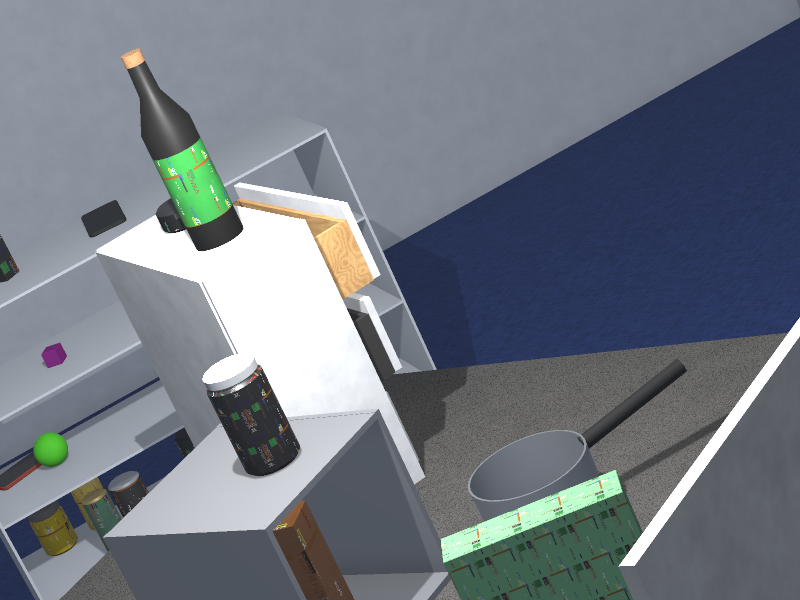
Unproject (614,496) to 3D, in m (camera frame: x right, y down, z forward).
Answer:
(0.254, 0.233, 2.534)

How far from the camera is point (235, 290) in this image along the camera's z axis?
2.991m

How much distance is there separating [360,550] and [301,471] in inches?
10.71

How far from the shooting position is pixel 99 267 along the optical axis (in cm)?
601.0

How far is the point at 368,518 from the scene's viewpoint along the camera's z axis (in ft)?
9.487

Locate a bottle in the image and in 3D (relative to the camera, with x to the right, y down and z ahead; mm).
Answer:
(182,161), at (-308, -196, 3036)

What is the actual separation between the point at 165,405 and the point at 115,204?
16.00 inches

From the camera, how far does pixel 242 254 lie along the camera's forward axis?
9.852 feet

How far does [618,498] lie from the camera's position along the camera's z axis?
253.5 centimetres

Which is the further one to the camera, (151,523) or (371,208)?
(371,208)

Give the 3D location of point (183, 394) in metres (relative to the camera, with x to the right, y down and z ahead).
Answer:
(-0.337, 0.147, 3.334)

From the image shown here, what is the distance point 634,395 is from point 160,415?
4.990ft

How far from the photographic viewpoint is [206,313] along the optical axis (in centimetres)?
301.6

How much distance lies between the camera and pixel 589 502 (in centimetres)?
254.2

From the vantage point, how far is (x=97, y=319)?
166.82 inches

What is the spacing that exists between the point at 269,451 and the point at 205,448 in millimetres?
209

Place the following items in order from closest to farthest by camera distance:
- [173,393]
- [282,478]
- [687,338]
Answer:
[282,478] → [173,393] → [687,338]

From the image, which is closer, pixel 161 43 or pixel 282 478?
pixel 282 478
